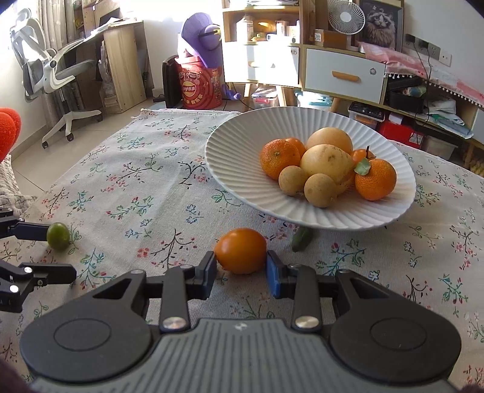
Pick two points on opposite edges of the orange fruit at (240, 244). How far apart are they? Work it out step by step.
Actual size ≈ 3.1 cm
Opposite edges: (240, 228), (240, 274)
Size in the image = 274 - 228 = 46 px
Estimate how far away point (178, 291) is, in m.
0.07
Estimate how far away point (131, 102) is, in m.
1.50
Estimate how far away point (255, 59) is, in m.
0.91
